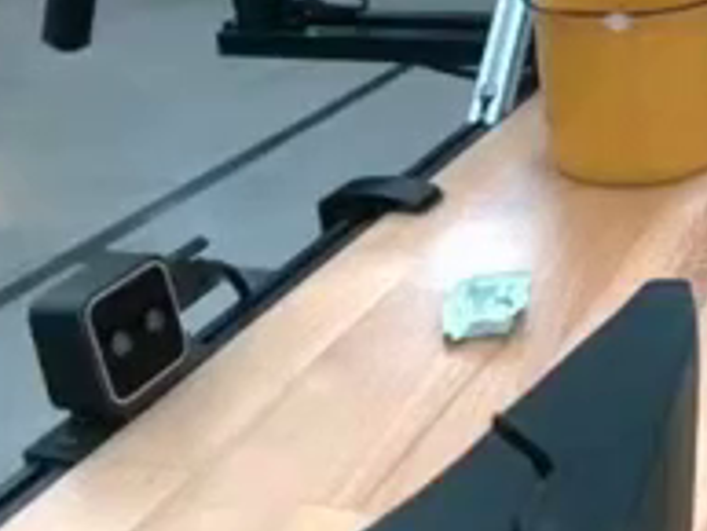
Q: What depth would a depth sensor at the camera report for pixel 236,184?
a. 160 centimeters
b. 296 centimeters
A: b
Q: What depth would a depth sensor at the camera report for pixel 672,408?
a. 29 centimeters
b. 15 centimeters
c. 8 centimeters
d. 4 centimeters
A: c
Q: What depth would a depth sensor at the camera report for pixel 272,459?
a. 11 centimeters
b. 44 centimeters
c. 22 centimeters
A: b
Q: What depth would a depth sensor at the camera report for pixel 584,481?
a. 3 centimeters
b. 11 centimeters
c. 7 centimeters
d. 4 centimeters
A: c
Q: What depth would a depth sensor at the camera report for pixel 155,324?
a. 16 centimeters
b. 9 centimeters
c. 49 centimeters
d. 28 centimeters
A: c
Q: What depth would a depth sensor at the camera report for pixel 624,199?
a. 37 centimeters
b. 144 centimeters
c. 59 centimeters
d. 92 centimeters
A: c
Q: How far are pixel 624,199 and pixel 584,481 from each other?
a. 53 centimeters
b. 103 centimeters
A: a
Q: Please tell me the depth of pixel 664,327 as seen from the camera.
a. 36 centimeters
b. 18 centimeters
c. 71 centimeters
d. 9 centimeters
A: d
